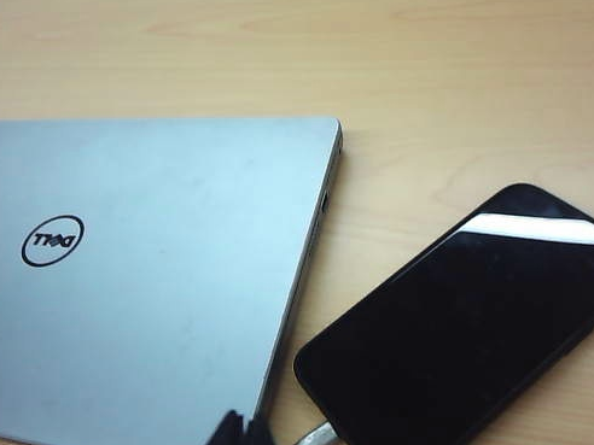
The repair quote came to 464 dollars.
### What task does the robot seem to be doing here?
Possibly handling electronics on a table

### I need to know: is the black phone at <475, 333> over 17in from the camera?
no

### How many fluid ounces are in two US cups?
Two US cups hold 16 fluid ounces.

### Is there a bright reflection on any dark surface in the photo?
Yes, a bright white band of light is reflected on the dark screen.

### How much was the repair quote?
The repair quote was 464 dollars.

### From the camera, how far is the spot at <77, 218>, in inches?
13.7

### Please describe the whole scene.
A closed silver Dell laptop lies on a light wood-grain table, partly cut off at the left. A black phone with a dark screen lies at an angle to its right. Dark gripper tips show at the bottom edge.

